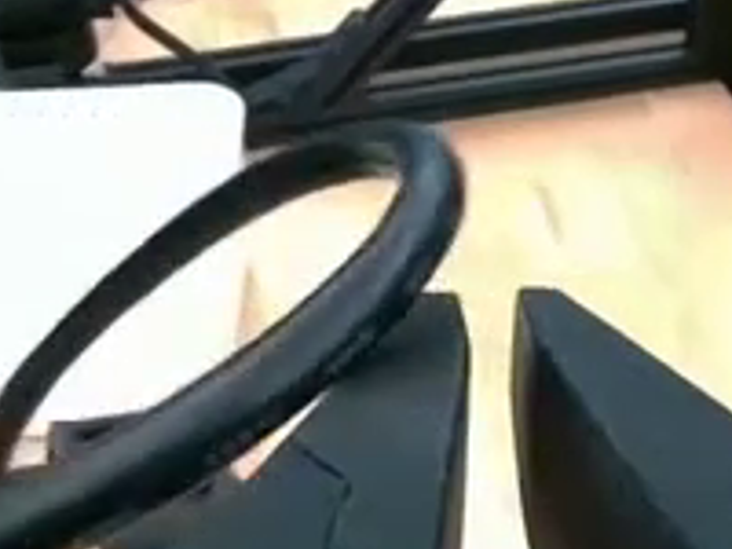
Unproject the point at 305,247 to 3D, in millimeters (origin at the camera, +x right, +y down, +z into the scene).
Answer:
(-28, -14, 564)

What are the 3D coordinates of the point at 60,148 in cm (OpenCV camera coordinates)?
(-12.9, -5.4, 50.1)

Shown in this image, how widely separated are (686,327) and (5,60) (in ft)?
1.159

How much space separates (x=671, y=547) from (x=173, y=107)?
1.498 feet

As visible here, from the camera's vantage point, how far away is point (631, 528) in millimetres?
73

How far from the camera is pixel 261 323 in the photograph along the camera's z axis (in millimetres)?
529

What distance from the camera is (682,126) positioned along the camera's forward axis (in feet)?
1.996

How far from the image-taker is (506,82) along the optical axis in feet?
2.056

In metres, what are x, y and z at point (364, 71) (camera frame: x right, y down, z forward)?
(-0.001, -0.106, 0.613)

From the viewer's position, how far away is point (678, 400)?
0.270 feet

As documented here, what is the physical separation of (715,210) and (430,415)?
1.663 feet

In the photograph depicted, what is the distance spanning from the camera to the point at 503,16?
2.167ft

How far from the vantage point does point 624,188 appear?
0.578 m

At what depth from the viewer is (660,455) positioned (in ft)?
0.243

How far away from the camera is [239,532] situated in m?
0.066

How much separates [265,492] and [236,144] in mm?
432

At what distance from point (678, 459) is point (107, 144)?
451 mm
